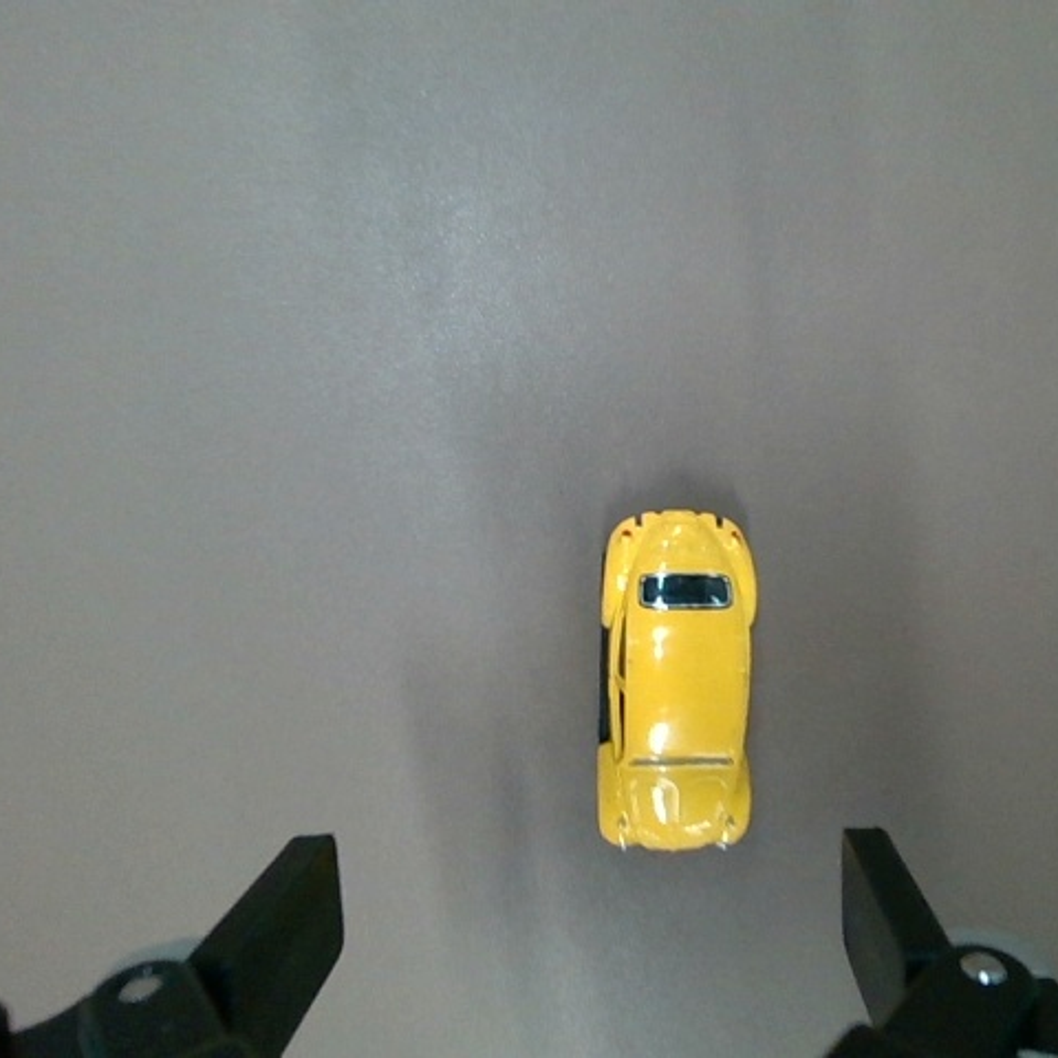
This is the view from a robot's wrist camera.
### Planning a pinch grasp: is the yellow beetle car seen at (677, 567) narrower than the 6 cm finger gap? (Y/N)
Y

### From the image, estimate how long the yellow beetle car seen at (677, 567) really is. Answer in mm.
106 mm

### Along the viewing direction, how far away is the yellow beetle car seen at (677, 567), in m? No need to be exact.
0.26 m

